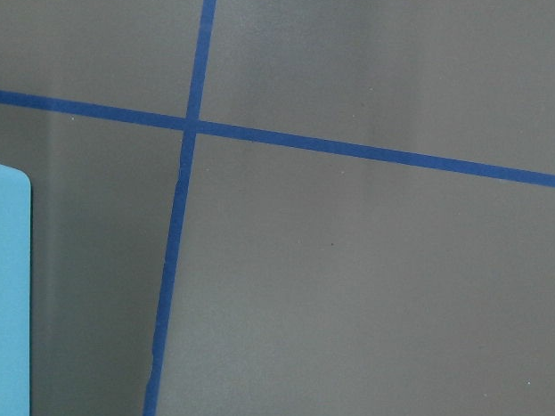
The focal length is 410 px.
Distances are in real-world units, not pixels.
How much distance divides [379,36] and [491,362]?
0.943 ft

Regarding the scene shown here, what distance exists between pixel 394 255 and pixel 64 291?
265mm

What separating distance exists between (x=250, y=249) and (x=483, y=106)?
0.740 ft

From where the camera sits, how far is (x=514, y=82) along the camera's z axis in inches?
13.47

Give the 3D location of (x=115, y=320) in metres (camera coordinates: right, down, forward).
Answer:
(-0.128, 0.089, 0.324)

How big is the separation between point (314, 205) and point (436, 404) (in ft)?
0.648

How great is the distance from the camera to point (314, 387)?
33.8 centimetres

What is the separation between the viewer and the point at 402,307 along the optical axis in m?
0.341

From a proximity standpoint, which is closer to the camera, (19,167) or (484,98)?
(19,167)

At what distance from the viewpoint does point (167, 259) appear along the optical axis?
326mm

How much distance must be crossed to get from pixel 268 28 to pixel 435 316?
272 millimetres

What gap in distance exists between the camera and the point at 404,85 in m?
0.336

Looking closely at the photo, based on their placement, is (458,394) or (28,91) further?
(458,394)

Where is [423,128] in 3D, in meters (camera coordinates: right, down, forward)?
(0.120, -0.065, 0.338)

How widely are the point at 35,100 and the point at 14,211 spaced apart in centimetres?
8.7

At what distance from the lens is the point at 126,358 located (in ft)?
1.069

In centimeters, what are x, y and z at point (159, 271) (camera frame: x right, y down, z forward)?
(-9.3, 5.0, 32.6)

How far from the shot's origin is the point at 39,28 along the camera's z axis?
0.313m

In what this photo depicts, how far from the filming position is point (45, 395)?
1.056ft

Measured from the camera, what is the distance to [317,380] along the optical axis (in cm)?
33.8
